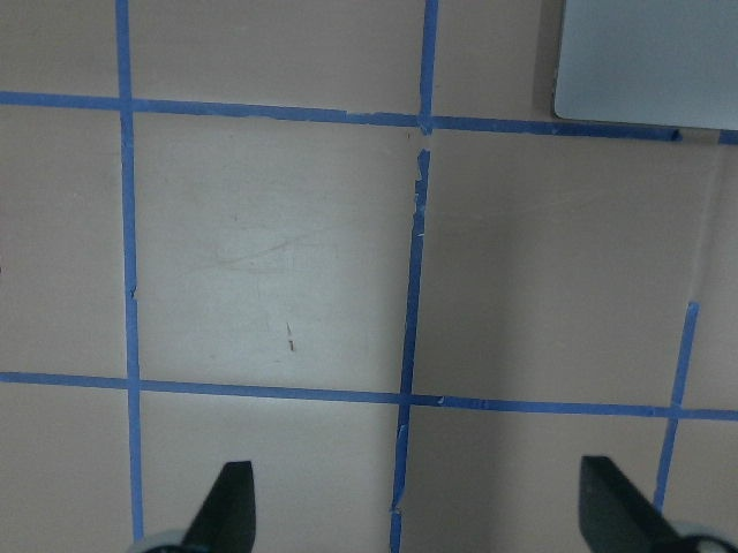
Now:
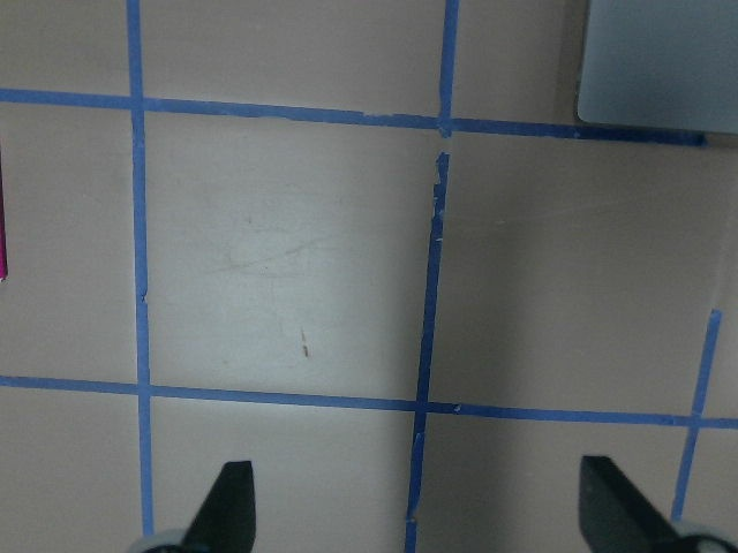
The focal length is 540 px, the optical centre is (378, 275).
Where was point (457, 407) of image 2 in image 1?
[440, 399]
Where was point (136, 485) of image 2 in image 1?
[127, 479]
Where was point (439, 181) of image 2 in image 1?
[421, 178]
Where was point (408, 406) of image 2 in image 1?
[392, 398]
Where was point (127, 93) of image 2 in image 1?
[116, 95]
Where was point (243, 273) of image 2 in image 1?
[230, 269]
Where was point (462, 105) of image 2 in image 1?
[442, 103]
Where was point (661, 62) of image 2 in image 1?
[634, 60]
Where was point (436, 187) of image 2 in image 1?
[417, 183]
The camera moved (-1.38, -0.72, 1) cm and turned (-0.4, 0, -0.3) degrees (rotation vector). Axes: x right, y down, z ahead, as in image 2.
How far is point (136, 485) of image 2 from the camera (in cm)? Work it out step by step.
Same point in image 1: (127, 479)
Lens distortion: small
Corrected for the turn = (127, 479) rotated by (0.4, 0, 0.3) degrees = (127, 473)
Parallax in y = 473 - 485 = -12 px
Pixels from centre = 473 - 275 = 198 px
Depth = (focal length * move down - pixels from centre * move ahead) / parallax = (540 * (-0.72) - 198 * 1) / (-12) = (-388.8 - 198) / (-12) = -586.8 / (-12) = 48.9 cm
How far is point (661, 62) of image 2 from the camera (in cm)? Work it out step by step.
Same point in image 1: (634, 60)
Lens distortion: small
Corrected for the turn = (634, 60) rotated by (0.4, 0, 0.3) degrees = (636, 57)
Parallax in x = 636 - 661 = -25 px
Pixels from centre = 636 - 378 = 258 px
Depth = (focal length * move right - pixels from centre * move ahead) / parallax = (540 * (-1.38) - 258 * 1) / (-25) = (-745.2 - 258) / (-25) = -1003.2 / (-25) = 40.1 cm
